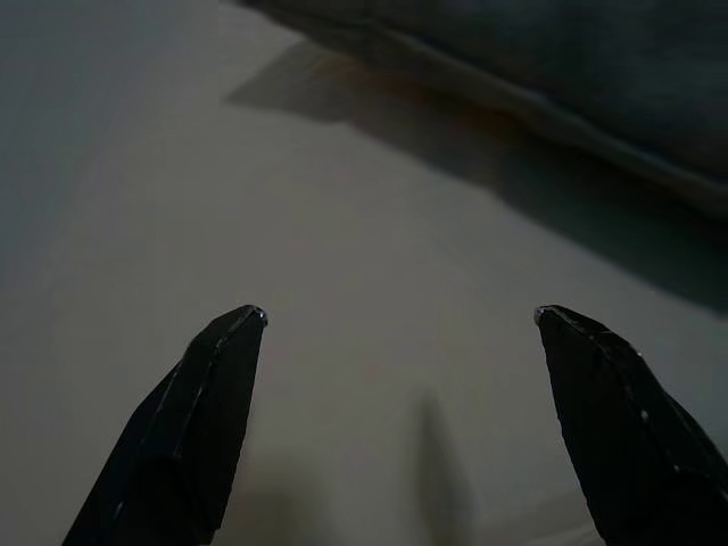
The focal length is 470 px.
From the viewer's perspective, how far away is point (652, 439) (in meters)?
0.069

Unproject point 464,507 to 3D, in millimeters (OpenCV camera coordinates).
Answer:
(30, 74, 144)

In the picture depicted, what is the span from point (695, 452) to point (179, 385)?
0.255 ft

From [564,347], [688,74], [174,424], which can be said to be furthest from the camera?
[688,74]

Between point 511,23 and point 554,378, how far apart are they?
0.138 m

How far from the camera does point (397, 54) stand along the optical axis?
22.2 cm

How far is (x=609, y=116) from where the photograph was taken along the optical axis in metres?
0.172

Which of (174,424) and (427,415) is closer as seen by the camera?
(174,424)

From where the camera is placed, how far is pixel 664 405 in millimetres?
72

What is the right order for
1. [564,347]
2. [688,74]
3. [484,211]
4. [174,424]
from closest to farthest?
[174,424]
[564,347]
[688,74]
[484,211]

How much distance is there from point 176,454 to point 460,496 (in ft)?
0.353

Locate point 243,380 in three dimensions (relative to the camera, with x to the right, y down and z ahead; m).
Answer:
(-0.025, 0.022, 0.094)

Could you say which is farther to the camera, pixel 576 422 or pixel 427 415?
pixel 427 415

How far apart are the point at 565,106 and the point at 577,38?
27 millimetres

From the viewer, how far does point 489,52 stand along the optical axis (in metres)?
0.189

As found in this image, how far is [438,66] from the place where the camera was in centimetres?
21.3

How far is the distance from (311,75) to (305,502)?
9.76 inches

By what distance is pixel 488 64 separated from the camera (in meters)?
0.194

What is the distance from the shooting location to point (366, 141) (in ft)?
0.808

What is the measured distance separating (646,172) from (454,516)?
14.7cm

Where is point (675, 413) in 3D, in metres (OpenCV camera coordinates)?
(0.047, 0.022, 0.070)

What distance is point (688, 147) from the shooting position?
0.520ft

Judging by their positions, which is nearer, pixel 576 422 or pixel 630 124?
pixel 576 422
